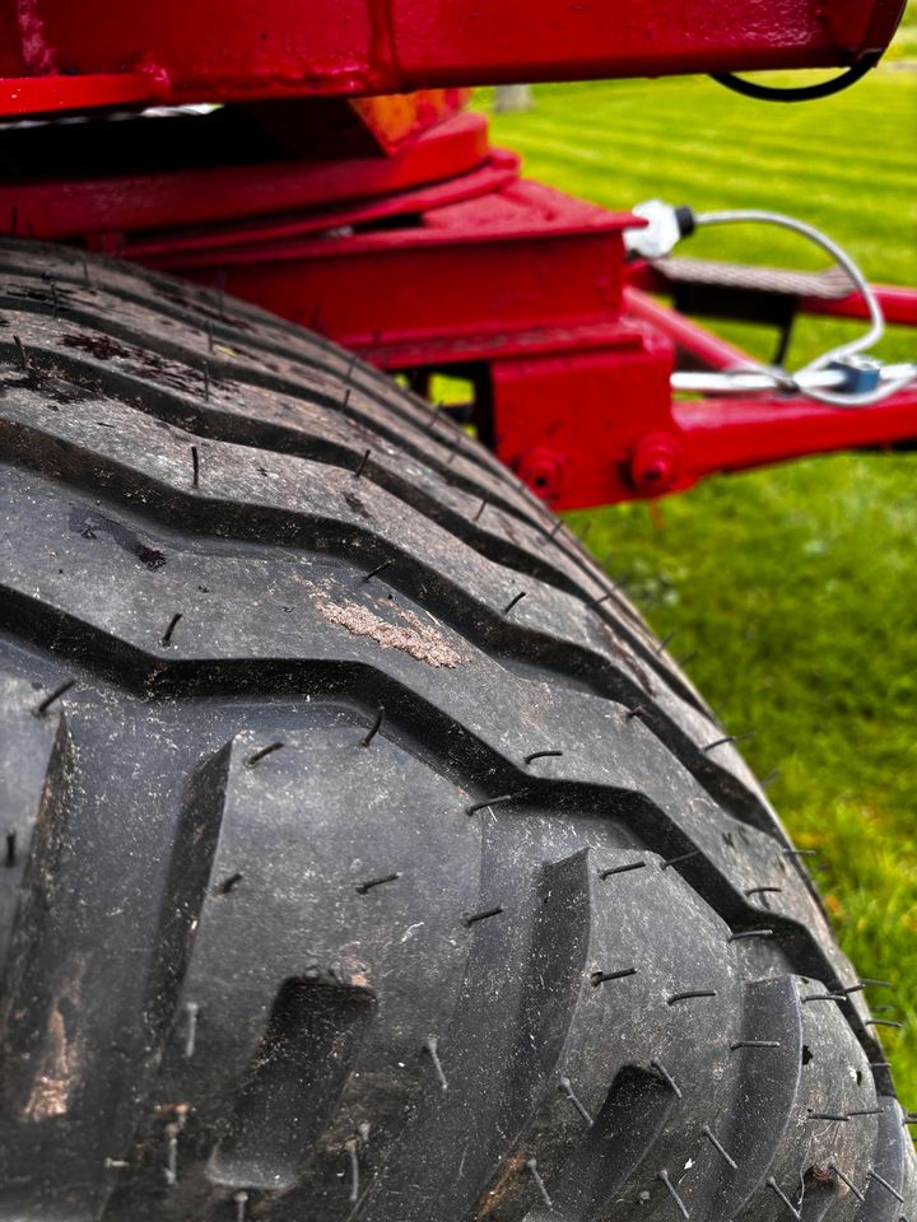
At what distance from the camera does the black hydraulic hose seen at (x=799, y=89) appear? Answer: It's 153.1 centimeters away.
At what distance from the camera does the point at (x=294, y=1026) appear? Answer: It's 117.4 centimeters away.
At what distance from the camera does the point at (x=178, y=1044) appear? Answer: It's 114.8 centimeters away.
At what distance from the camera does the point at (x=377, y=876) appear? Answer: It's 118.6 centimeters away.
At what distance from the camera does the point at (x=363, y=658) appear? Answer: It's 122.8 centimeters away.
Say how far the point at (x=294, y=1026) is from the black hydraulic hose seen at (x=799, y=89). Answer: It's about 81.3 centimeters.
